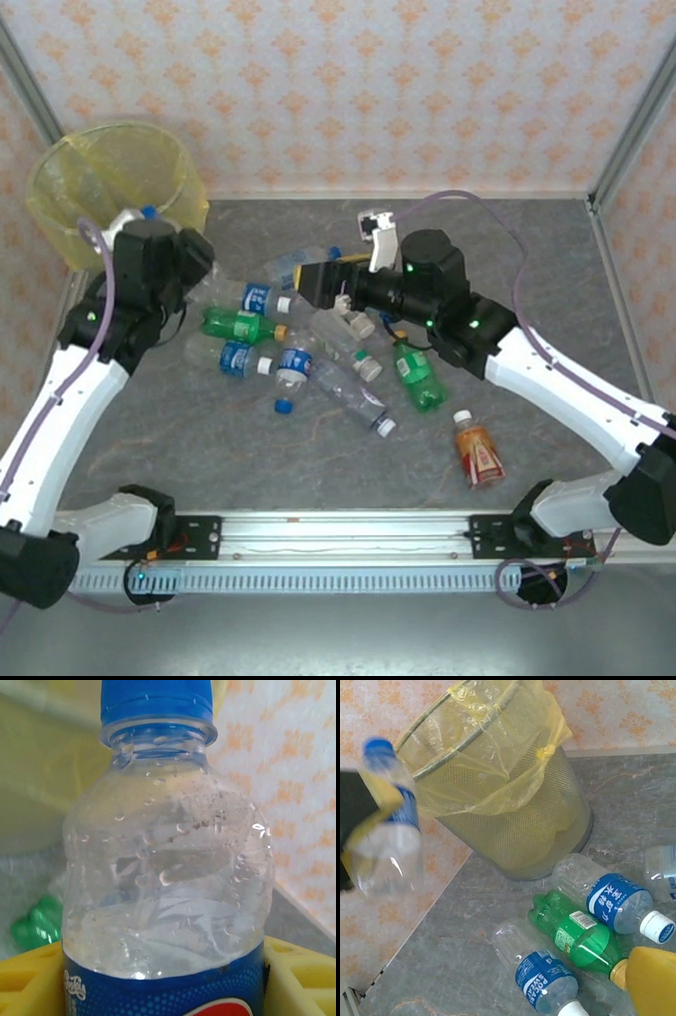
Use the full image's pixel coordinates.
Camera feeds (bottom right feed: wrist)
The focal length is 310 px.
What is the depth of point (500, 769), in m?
0.357
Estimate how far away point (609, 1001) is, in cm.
35.4
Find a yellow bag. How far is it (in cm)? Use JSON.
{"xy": [500, 776], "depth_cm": 36.2}
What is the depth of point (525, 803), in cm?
39.5
